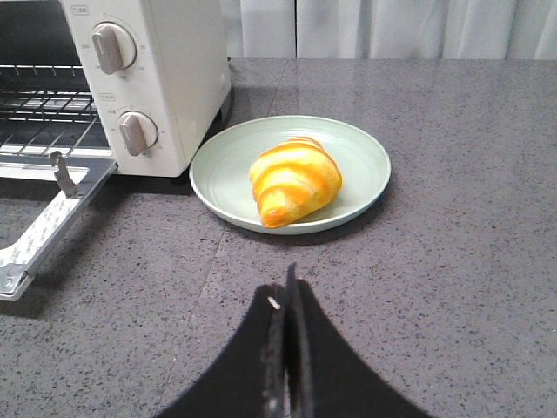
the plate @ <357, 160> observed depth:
44.8 centimeters
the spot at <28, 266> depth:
31.1 centimeters
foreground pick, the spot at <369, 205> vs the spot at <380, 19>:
the spot at <369, 205>
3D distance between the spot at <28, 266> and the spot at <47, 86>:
34.0 centimeters
